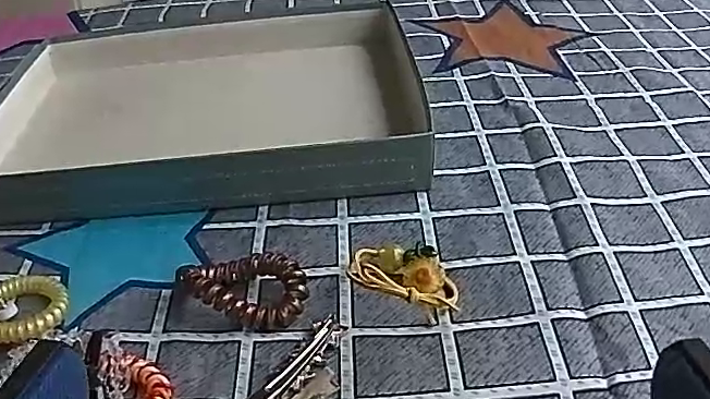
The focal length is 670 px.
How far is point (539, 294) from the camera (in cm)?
29.6
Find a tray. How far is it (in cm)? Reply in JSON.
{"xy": [188, 176], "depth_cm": 35.0}
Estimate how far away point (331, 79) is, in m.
0.491
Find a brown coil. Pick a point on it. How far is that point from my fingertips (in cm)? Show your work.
Where the fingertips would meet: at (370, 341), depth ≈ 12.9 cm
Brown coil: at (246, 287), depth ≈ 31.3 cm
Forward = object depth - fingertip depth = 31.3 - 12.9 = 18.4 cm
Right of the fingertips ≈ -5.8 cm
Down from the fingertips ≈ 2.6 cm
Distance = √(forward² + right² + down²) = √(18.4² + (-5.8)² + 2.6²) = 19.5 cm
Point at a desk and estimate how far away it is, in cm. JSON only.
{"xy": [657, 176], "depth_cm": 36.7}
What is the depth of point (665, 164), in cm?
37.9
